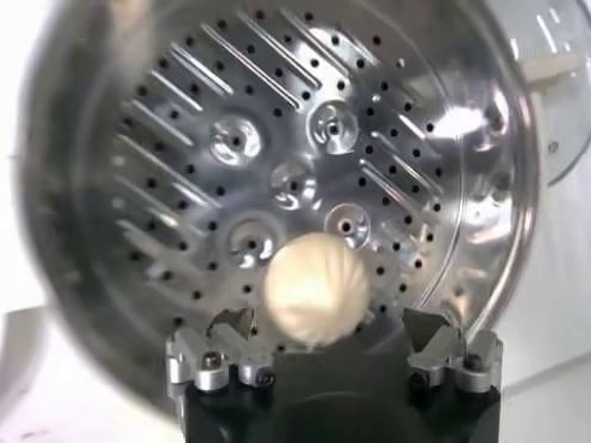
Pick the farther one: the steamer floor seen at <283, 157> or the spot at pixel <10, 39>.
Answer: Looks like the spot at pixel <10, 39>.
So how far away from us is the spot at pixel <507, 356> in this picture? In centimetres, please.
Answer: That's 52.5 centimetres.
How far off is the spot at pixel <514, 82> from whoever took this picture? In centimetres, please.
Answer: 26.1 centimetres.
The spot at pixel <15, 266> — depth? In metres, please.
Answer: It's 0.392 metres away.
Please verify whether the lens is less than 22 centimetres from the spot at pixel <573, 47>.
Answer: No.
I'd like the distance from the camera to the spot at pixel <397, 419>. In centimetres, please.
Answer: Approximately 12.5 centimetres.
